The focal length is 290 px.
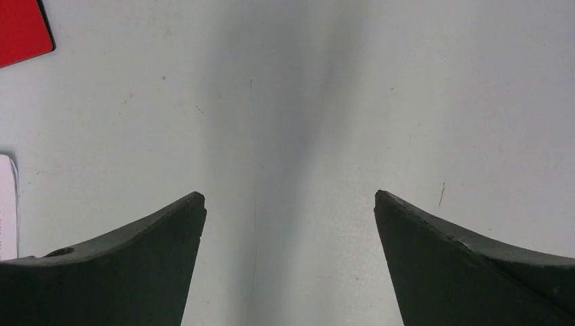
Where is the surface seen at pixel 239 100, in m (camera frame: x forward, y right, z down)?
(0.331, -0.057, -0.072)

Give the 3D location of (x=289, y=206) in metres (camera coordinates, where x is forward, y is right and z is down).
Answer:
(0.336, 0.000, 0.048)

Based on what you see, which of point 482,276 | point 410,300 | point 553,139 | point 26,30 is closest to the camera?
point 482,276

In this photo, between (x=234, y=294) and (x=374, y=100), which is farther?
(x=234, y=294)

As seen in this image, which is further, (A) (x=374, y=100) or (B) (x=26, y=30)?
(B) (x=26, y=30)

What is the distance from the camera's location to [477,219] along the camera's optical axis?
0.310 metres

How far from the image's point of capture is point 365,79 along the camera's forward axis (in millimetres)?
310

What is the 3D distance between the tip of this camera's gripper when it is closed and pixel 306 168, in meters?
0.181

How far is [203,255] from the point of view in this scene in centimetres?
35.6

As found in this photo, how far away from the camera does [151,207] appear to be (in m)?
0.358

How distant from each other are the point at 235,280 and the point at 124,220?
159 millimetres

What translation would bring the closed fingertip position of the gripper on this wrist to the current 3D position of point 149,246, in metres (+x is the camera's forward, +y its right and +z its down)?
(-0.058, -0.044, 0.009)

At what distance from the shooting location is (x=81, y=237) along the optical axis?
0.376m

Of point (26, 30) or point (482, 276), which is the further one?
point (26, 30)

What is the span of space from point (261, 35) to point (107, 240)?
28.7 cm

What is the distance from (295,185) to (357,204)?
0.237ft

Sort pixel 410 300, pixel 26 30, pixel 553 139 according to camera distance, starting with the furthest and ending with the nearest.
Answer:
pixel 26 30 > pixel 553 139 > pixel 410 300

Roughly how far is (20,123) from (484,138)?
55.5cm

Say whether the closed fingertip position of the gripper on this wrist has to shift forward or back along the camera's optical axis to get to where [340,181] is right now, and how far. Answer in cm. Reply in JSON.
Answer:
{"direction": "forward", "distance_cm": 17.6}

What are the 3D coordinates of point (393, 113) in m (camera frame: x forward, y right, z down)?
(0.310, 0.111, -0.054)

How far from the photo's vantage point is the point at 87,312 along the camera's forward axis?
0.065 metres

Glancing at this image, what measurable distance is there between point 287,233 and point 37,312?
0.959 feet

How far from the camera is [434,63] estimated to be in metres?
0.300

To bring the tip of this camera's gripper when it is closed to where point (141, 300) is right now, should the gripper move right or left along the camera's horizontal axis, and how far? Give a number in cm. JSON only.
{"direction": "left", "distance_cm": 4.4}

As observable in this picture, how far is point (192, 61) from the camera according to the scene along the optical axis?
0.333 meters

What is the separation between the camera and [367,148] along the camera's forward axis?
1.043 feet

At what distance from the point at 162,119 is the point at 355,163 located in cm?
23.1
